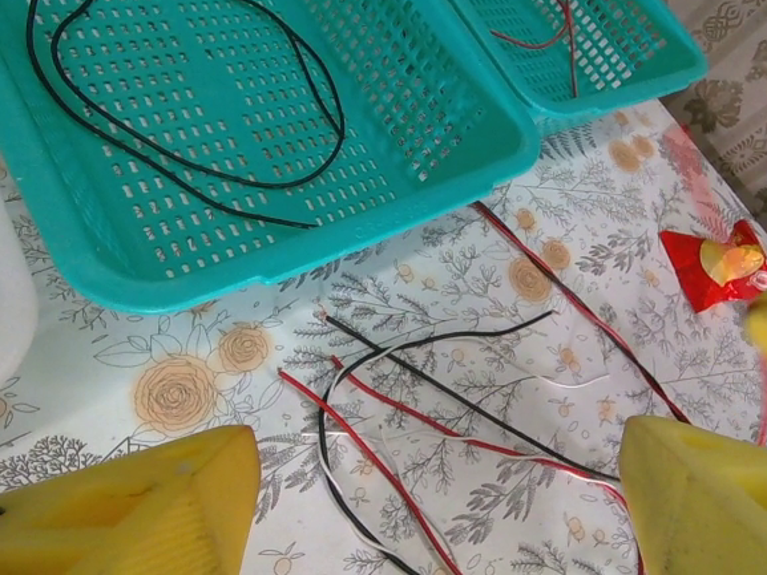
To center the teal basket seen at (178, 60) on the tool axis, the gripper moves 17.9cm left and 3.9cm up.
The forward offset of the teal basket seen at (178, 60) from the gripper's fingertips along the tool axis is 31.3cm.
